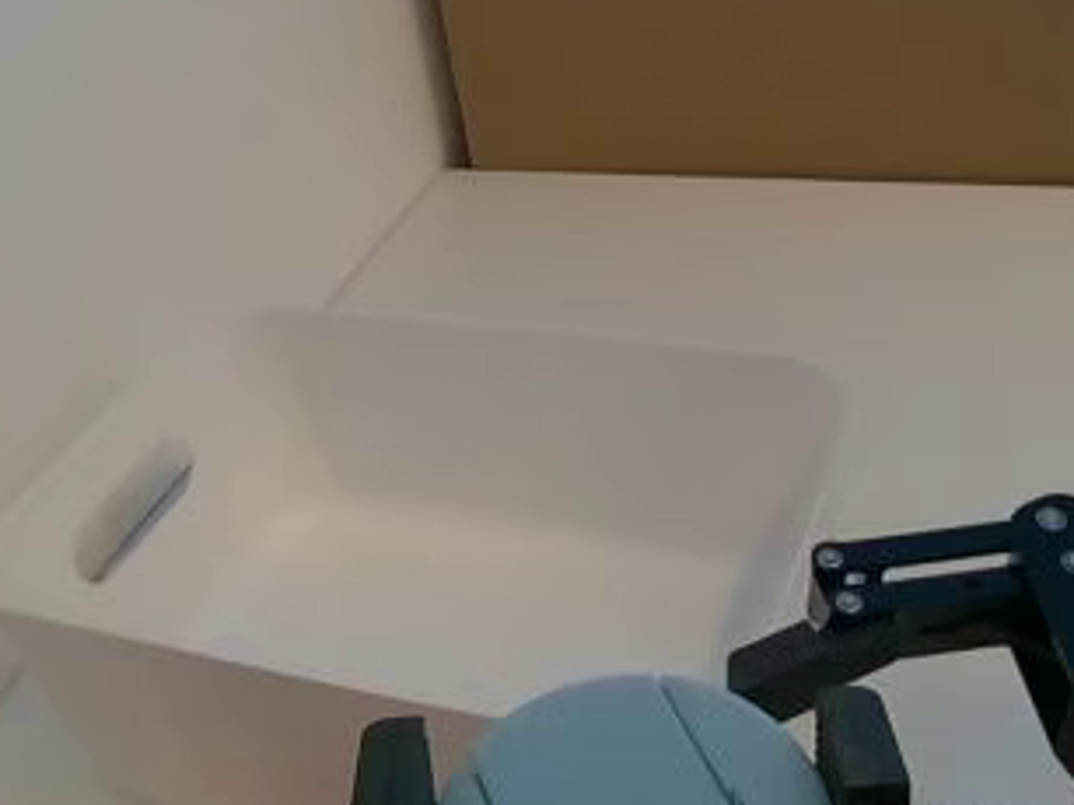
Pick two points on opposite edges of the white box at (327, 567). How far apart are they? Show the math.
Actual size ≈ 30.6 cm
Endpoints: (50, 691), (794, 360)
Size in the image = sqrt((794 - 50)^2 + (691 - 360)^2) = 814 px
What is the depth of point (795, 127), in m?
0.895
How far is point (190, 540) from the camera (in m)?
0.619
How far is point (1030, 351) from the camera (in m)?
0.721
